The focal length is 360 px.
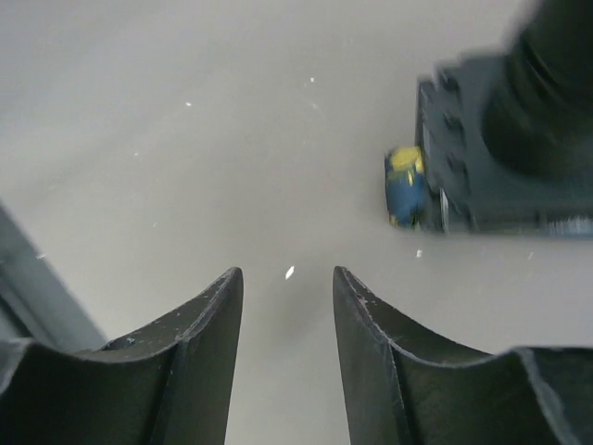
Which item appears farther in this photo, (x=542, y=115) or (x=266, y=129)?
(x=266, y=129)

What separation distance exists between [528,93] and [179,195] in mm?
206

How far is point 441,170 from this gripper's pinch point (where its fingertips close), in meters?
0.082

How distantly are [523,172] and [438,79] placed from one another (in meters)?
0.061

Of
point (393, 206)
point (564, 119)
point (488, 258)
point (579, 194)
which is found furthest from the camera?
point (488, 258)

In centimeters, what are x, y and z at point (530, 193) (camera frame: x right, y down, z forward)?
(9.5, -1.3, 14.5)

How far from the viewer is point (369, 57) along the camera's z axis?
0.275m

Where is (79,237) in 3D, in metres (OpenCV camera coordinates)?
(-0.146, 0.008, 0.241)

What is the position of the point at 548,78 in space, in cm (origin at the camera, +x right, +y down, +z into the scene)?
(7.5, -4.4, 10.7)

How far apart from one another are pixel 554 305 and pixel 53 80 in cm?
39.0

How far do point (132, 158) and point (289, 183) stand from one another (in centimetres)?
11.1

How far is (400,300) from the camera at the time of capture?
245 mm

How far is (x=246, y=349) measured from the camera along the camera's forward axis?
23.5 cm

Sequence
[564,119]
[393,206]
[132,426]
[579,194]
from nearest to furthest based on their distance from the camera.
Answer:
[132,426], [564,119], [579,194], [393,206]

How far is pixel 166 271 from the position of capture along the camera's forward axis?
0.788 ft

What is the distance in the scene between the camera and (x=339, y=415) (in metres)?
0.231

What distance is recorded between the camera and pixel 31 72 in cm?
26.0

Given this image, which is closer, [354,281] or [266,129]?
[354,281]

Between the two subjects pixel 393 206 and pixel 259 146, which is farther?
pixel 259 146

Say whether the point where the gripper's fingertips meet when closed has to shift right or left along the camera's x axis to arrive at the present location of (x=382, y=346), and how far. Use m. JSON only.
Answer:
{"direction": "right", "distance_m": 0.021}

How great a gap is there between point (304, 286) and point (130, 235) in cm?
12.2

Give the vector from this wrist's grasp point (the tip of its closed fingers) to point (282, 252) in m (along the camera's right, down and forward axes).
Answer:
(-0.006, -0.002, 0.097)

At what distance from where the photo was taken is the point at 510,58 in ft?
0.410

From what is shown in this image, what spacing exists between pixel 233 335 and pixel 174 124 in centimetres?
18.6

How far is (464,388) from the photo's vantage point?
0.044m

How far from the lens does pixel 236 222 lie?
0.248 meters

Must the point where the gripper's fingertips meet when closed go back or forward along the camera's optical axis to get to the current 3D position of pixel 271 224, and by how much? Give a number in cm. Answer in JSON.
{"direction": "forward", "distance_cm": 10.0}
